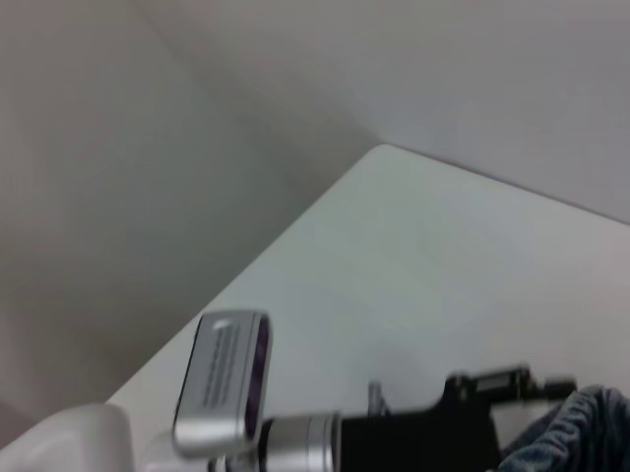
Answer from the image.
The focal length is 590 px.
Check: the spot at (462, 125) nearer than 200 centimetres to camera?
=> yep
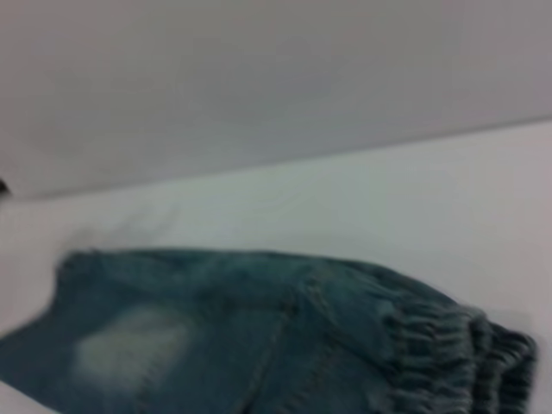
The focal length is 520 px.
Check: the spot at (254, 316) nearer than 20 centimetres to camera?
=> nope
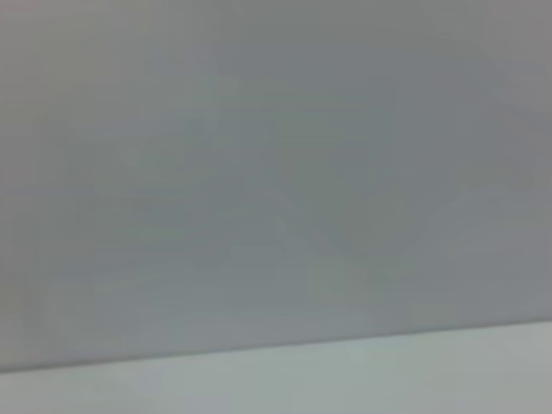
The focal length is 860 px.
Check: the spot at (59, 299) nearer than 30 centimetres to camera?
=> nope
